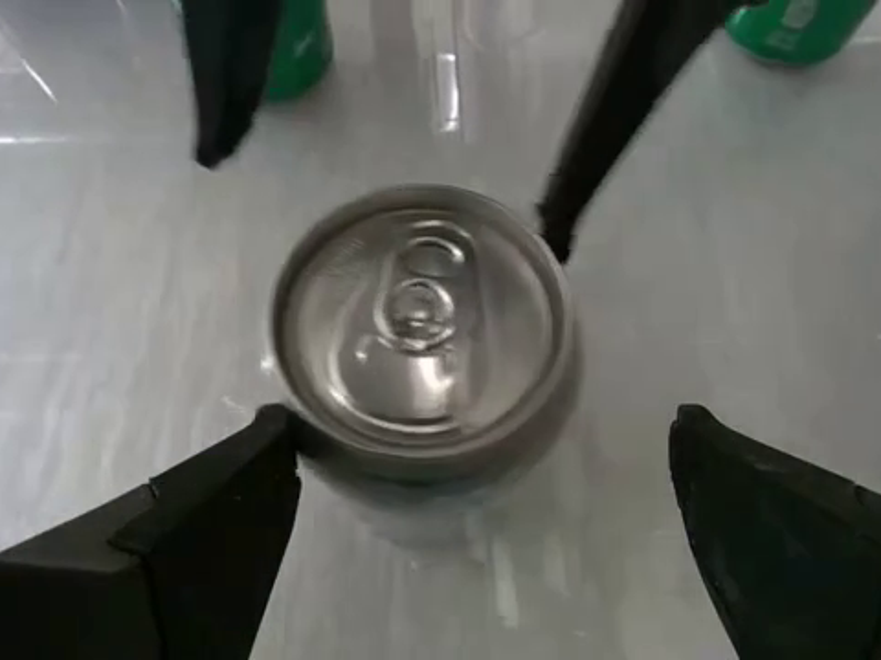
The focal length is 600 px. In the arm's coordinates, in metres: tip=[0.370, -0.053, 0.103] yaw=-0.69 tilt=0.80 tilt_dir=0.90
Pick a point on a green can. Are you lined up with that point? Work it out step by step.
Green can: at (791, 33)
Where the gripper would land if lowered vertically: (490, 439)
Gap right in the image ≈ 0.153 m
Gap up in the image ≈ 0.213 m
Image right, in the arm's axes = (cos(yaw), sin(yaw)) = (cos(-0.69), sin(-0.69)) = (0.771, -0.637)
Image up, in the arm's axes = (-sin(yaw), cos(yaw)) = (0.637, 0.771)
Move = gap right × image right + gap up × image up = 0.153 × (0.771, -0.637) + 0.213 × (0.637, 0.771) = (0.254, 0.067) m
Target = tip + move = (0.370, -0.053) + (0.254, 0.067) = (0.624, 0.014) m
Distance to move = √(0.254² + 0.067²) = 0.263 m
Lined up (within 0.02 m)? 0.263 ≥ 0.02, so no
